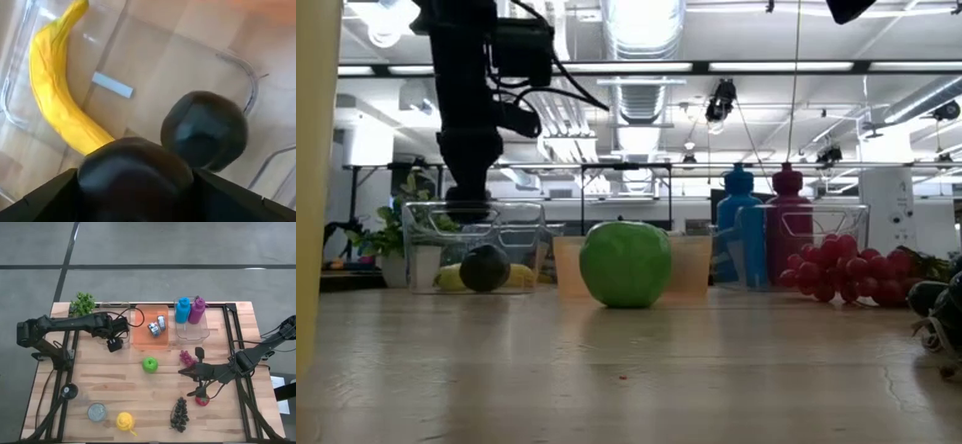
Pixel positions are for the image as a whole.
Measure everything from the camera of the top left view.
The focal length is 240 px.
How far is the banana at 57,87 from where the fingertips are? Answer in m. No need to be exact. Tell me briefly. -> Distance from the fingertips to the banana at 57,87: 0.12 m.
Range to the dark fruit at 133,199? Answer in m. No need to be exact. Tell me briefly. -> The depth of the dark fruit at 133,199 is 0.08 m.
